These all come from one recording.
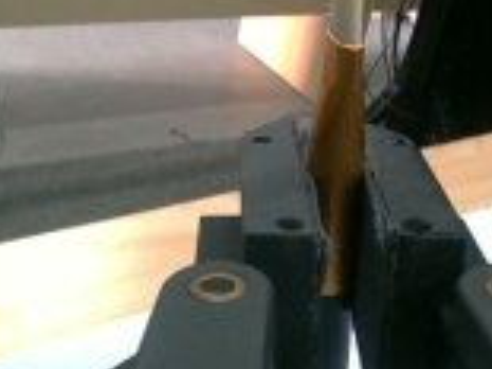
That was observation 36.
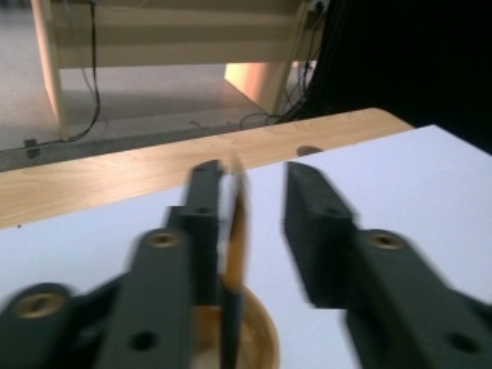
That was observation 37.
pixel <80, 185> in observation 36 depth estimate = 1.62 metres
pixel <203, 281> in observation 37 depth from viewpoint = 0.09 metres
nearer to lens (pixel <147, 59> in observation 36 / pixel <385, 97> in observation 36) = pixel <385, 97> in observation 36
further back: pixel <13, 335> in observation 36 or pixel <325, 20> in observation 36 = pixel <325, 20> in observation 36
